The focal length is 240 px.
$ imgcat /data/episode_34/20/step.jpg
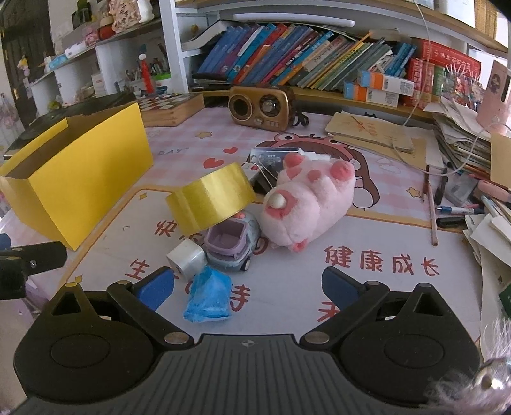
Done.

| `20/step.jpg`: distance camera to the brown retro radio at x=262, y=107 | 418 millimeters |
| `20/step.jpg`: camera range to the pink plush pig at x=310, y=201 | 201 millimeters |
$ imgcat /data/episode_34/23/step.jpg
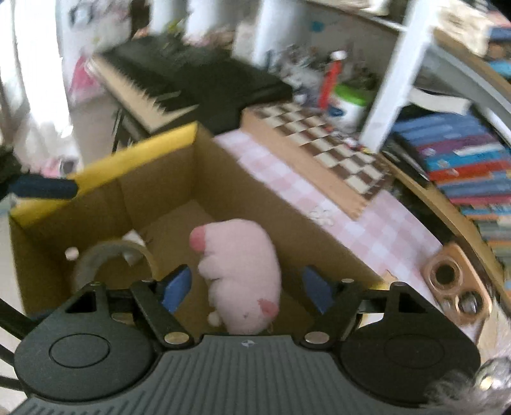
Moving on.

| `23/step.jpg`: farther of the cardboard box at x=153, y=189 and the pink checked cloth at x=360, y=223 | the pink checked cloth |
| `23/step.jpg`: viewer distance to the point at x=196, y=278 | 252 millimeters |
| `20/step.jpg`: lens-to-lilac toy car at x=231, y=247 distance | 215 millimeters |
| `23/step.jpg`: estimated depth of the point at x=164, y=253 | 264 millimeters |
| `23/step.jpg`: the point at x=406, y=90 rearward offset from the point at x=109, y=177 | 108 millimeters |
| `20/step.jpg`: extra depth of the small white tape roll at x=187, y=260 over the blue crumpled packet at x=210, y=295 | 31 millimeters |
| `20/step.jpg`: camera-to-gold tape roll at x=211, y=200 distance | 204 millimeters |
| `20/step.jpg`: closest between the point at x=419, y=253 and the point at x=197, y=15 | the point at x=419, y=253 |
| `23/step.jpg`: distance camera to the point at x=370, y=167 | 367 millimeters |
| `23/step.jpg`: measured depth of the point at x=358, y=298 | 77 millimeters |
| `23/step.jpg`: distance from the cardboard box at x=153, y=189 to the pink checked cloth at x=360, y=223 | 299 millimeters |
